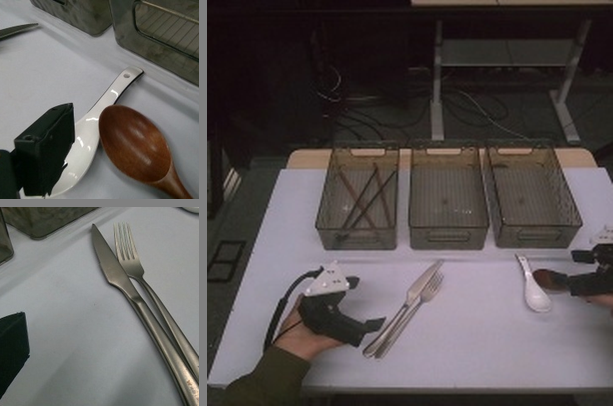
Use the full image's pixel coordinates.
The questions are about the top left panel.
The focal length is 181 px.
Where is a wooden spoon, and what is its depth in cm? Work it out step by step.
Location: (136, 145)
Edges: (127, 175), (164, 137)
Size in pixels = sqrt((164 - 127)^2 + (175 - 137)^2) = 53 px
Physical size ≈ 3.7 cm
Distance from the camera = focal length * physical size / size in pixels = 181 * 3.7 / 53 = 12.6 cm
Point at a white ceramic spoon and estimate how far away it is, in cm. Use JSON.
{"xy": [94, 128], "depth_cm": 14.2}
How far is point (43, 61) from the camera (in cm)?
20.7
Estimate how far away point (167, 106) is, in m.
0.157
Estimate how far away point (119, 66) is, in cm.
18.7
